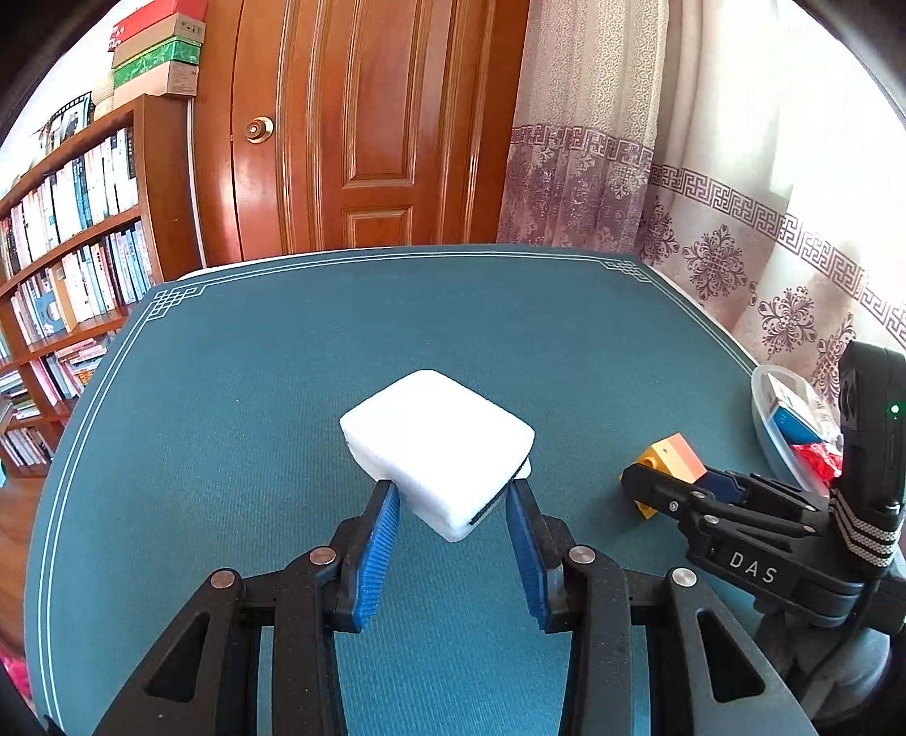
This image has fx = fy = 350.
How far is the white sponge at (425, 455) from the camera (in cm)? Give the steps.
Real size ~ 4.4 cm
Endpoints: (398, 489), (477, 394)
Size in the image = sqrt((477 - 398)**2 + (489 - 394)**2) = 124 px
Distance = focal length * real size / size in the image = 350 * 4.4 / 124 = 12.4 cm
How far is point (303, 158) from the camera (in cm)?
64.9
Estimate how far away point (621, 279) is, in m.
0.443
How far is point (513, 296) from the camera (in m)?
0.358
